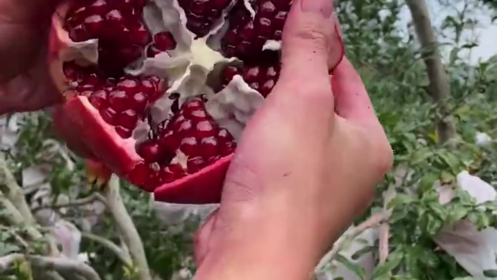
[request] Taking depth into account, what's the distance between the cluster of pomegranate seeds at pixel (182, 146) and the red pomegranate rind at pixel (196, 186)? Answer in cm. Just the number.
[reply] 2.4
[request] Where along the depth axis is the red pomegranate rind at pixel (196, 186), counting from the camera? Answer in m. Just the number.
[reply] 0.478
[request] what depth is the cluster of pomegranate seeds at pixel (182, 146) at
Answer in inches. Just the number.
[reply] 19.5
